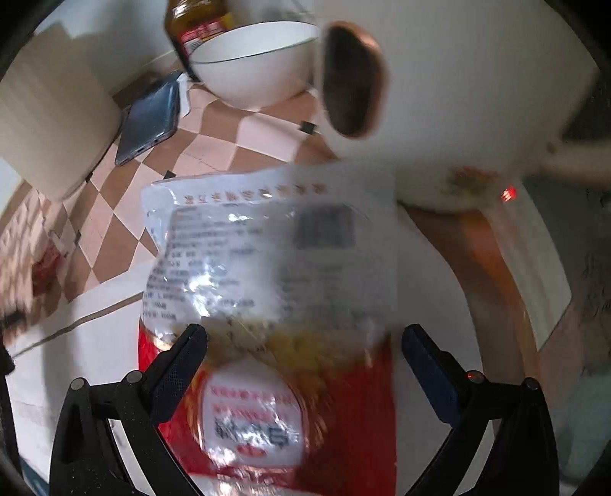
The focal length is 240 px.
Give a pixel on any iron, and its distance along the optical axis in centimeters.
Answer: This photo doesn't show any iron.
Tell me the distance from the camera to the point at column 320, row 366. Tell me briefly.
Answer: 10.2 centimeters, roughly.
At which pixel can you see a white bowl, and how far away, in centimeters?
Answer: column 256, row 63, 11.7 centimeters
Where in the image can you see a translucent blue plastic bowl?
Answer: I can't tell, because I don't see any translucent blue plastic bowl.
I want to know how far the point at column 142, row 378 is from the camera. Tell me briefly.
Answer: It's about 6.2 centimeters away.
